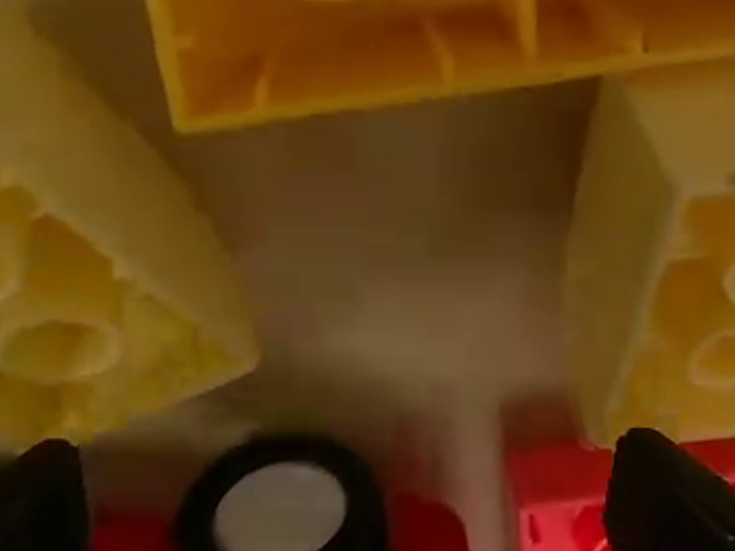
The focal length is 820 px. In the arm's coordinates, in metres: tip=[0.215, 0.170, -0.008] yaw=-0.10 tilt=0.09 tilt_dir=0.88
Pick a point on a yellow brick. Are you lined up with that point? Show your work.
Yellow brick: at (520, 32)
Going straight down, the gripper lands at: (340, 360)
Gap right in the image ≈ 0.017 m
Gap up in the image ≈ 0.051 m
Image right, in the arm's axes = (cos(yaw), sin(yaw)) = (cos(-0.10), sin(-0.10)) = (0.995, -0.100)
Image up, in the arm's axes = (-sin(yaw), cos(yaw)) = (0.100, 0.995)
Move = gap right × image right + gap up × image up = 0.017 × (0.995, -0.100) + 0.051 × (0.100, 0.995) = (0.022, 0.049) m
Goal = tip + move = (0.215, 0.170) + (0.022, 0.049) = (0.237, 0.219) m
Length of the move = √(0.022² + 0.049²) = 0.054 m
Lined up (within 0.02 m)? 0.054 ≥ 0.02, so no
